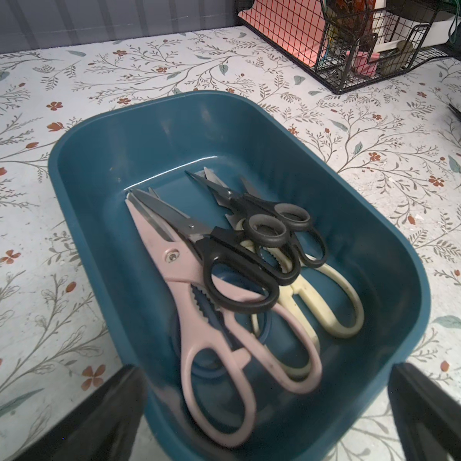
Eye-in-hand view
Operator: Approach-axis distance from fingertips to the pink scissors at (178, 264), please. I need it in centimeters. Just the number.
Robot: 9.4
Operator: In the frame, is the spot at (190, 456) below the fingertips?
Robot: yes
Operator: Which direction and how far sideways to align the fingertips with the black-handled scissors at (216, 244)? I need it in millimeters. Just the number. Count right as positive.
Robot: -34
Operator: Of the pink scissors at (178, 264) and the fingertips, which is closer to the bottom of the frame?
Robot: the fingertips
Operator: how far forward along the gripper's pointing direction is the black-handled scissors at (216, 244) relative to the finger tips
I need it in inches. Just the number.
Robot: 4.0
